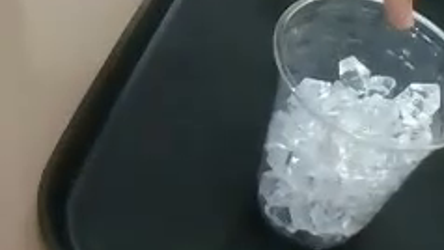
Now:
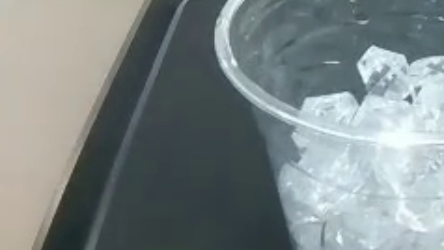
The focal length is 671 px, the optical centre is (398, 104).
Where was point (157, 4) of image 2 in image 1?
out of view
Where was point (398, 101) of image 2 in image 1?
[355, 96]
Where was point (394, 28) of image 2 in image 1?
[370, 51]
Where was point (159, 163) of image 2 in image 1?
[175, 61]
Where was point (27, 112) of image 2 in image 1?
out of view
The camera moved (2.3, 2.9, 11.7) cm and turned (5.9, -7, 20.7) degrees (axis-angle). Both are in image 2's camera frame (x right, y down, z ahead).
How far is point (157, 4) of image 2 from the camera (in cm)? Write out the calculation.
In image 1: out of view, so can't triangulate
Depth by eye ≈ 34.9 cm
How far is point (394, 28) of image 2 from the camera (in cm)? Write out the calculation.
In image 1: (370, 51)
Lens distortion: small
Corrected for the turn = (370, 51) rotated by (-5.9, 7, -20.7) degrees = (446, 117)
Shift in y = 117 - 28 = 89 px
Pixels from centre = 117 - 104 = 13 px
Depth = (focal length × move down - pixels from centre × move ahead) / shift = (671 × 2.9 - 13 × 11.7) / 89 = (1945.9 - 152.1) / 89 = 1793.8 / 89 = 20.2 cm
